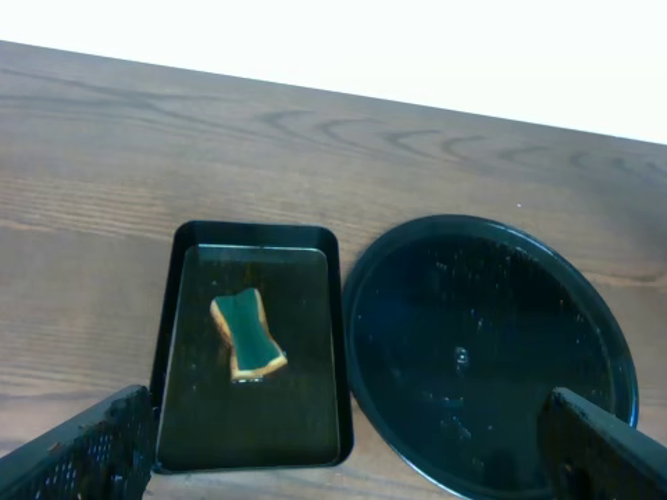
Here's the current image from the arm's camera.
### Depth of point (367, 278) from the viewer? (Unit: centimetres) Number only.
55.1

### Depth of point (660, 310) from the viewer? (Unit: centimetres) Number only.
61.0

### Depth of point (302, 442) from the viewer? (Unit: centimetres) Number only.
43.9

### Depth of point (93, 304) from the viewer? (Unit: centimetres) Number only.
49.1

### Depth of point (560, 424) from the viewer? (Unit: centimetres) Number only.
8.6

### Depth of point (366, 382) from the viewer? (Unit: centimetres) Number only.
48.0

